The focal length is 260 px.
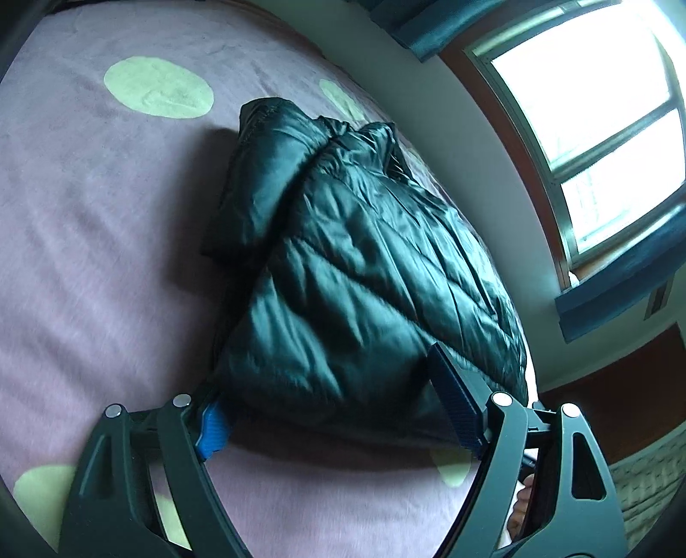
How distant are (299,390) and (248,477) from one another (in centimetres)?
5.2

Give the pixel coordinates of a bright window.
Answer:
[592, 107]

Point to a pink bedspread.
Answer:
[94,241]

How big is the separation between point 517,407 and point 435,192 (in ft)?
1.778

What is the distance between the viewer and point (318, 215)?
10.2 cm

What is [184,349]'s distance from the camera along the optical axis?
0.088 m

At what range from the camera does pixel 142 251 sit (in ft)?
0.292

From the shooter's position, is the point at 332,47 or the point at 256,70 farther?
the point at 332,47

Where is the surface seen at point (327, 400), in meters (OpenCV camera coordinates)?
(-0.006, 0.043, 0.086)

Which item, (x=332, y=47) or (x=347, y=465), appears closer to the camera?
(x=347, y=465)

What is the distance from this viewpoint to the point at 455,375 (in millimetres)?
88

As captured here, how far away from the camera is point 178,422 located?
0.059 meters

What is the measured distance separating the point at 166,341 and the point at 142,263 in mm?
34

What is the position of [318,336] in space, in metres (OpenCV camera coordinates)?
(-0.009, 0.021, 0.091)

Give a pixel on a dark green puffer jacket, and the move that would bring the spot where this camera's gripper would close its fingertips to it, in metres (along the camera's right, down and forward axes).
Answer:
(356, 266), offset (0.005, -0.038, -0.028)

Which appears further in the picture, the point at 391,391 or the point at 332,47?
the point at 332,47

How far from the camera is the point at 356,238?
10.7 centimetres

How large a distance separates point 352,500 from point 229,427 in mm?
87

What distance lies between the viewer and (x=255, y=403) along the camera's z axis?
79 millimetres

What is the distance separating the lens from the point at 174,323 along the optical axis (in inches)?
3.54
